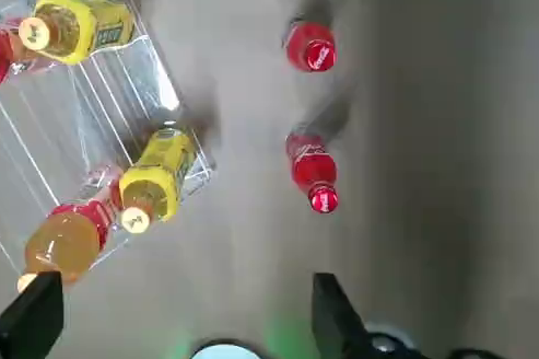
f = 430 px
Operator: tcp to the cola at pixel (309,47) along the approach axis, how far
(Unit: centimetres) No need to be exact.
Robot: About 25 cm.
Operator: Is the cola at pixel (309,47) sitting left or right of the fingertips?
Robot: Should be right.
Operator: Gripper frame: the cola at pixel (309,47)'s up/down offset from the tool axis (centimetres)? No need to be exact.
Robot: Go 11 cm up.
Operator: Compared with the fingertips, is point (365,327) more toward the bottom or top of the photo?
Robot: Point (365,327) is nearer the bottom of the photo than the fingertips.
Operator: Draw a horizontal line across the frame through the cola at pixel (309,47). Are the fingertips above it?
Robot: No.
